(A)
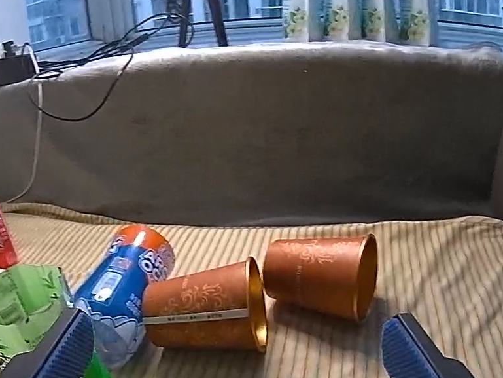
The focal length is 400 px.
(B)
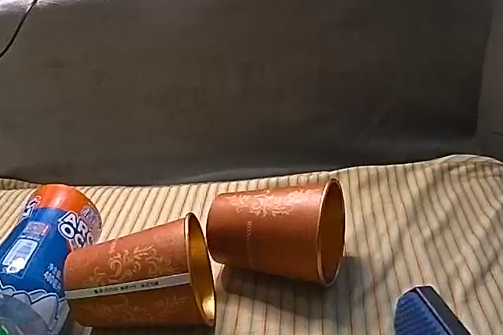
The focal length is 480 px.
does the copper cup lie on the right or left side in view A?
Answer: Right
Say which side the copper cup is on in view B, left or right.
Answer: Left
